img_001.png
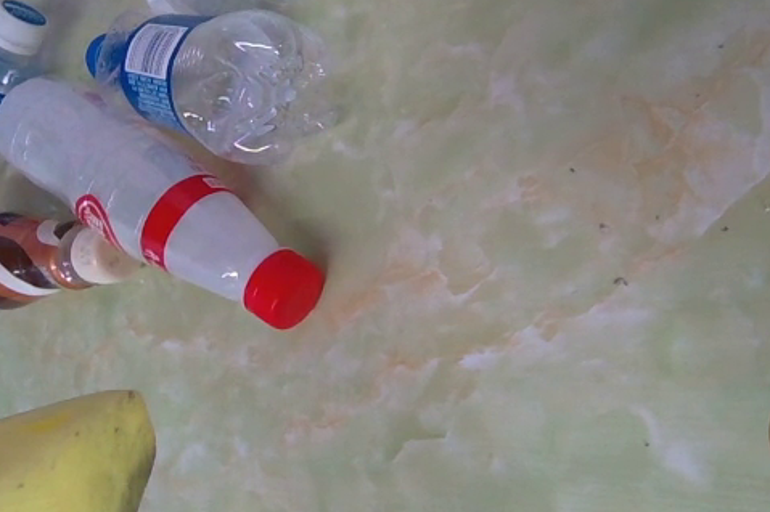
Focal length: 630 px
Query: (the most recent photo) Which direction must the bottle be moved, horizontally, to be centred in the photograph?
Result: right
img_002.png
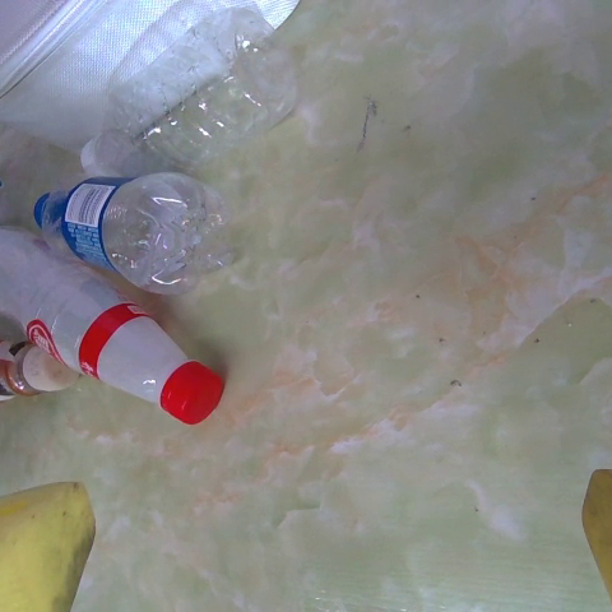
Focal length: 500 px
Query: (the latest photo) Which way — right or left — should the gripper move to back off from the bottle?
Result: right
